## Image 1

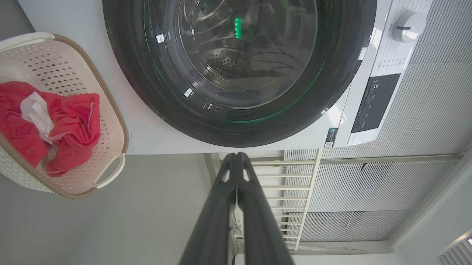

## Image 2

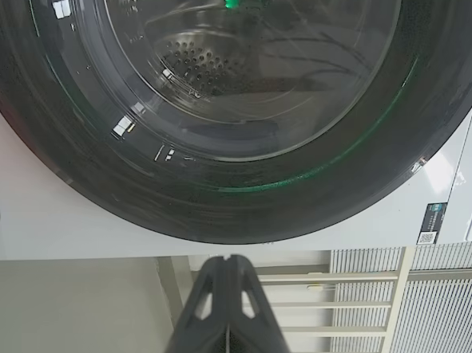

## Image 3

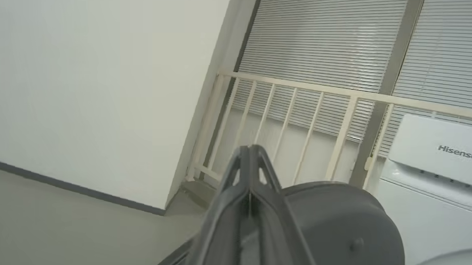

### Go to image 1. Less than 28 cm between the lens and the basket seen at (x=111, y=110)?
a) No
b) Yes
a

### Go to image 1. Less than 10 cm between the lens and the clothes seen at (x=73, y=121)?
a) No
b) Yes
a

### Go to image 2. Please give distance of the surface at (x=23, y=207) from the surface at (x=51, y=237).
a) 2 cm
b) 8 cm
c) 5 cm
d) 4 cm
c

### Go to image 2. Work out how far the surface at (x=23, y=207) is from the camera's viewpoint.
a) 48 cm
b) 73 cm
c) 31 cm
a

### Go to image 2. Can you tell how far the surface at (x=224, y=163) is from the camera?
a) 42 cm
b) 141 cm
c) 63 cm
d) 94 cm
a

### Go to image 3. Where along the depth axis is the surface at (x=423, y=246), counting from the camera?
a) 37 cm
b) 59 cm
a

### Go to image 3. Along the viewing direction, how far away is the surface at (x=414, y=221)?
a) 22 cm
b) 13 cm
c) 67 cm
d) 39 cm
d

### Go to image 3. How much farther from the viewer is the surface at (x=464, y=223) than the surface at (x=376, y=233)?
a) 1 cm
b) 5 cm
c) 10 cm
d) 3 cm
c

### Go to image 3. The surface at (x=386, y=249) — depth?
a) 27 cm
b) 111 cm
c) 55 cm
a

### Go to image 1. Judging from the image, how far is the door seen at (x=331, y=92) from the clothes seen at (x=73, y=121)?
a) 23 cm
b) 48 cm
b

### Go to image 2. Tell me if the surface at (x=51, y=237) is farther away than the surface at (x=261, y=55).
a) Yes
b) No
a

